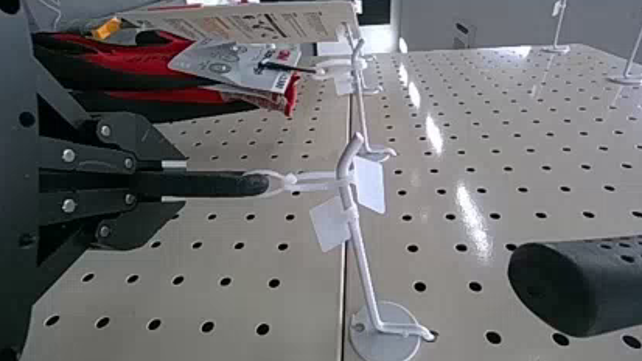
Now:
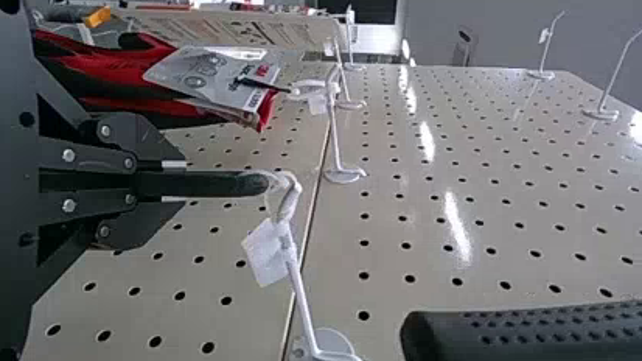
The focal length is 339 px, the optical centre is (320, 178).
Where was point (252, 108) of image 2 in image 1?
[280, 89]
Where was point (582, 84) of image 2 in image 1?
[601, 54]
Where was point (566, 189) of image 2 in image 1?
[606, 151]
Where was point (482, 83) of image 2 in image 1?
[497, 61]
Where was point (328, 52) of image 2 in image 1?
[342, 38]
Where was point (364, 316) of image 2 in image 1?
[421, 288]
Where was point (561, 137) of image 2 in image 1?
[591, 104]
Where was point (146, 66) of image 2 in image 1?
[169, 56]
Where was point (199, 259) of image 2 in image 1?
[239, 245]
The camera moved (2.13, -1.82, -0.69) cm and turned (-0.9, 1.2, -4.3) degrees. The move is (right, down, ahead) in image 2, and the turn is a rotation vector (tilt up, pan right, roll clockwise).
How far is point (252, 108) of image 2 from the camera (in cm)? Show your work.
Match in image 1: (280, 89)
Lens distortion: small
Without the rotation = (280, 89) rotated by (0.9, -1.2, 4.3) degrees = (280, 80)
Shift in x = 280 − 252 = 28 px
Pixels from centre = 280 − 320 = -40 px
Depth = (focal length × move right − pixels from centre × move ahead) ÷ shift = (339 × 2.13 − (-40) × (-0.69)) ÷ 28 = (722.07 − 27.6) ÷ 28 = 694.47 ÷ 28 = 24.8 cm
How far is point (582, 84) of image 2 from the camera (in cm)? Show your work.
Match in image 1: (601, 54)
Lens distortion: small
Without the rotation = (601, 54) rotated by (0.9, -1.2, 4.3) degrees = (599, 71)
Shift in x = 599 − 582 = 17 px
Pixels from centre = 599 − 320 = 279 px
Depth = (focal length × move right − pixels from centre × move ahead) ÷ shift = (339 × 2.13 − 279 × (-0.69)) ÷ 17 = (722.07 − (-192.51)) ÷ 17 = 914.58 ÷ 17 = 53.8 cm
